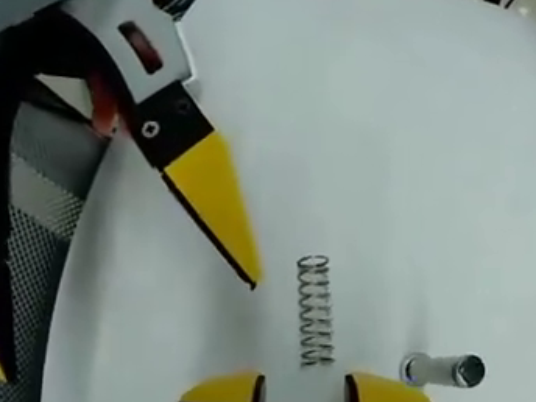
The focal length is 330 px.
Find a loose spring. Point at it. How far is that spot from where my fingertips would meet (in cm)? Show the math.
Where the fingertips would meet: at (303, 385), depth ≈ 12.5 cm
Loose spring: at (313, 310), depth ≈ 15.4 cm
Forward = object depth − fingertip depth = 15.4 − 12.5 = 2.9 cm
Right of the fingertips ≈ 0.6 cm
Down from the fingertips ≈ -2.5 cm
Distance = √(forward² + right² + down²) = √(2.9² + 0.6² + (-2.5)²) = 3.9 cm
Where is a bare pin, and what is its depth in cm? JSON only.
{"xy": [444, 370], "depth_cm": 9.9}
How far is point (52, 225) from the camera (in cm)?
17.8
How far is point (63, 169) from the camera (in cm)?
18.3
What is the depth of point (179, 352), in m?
0.149
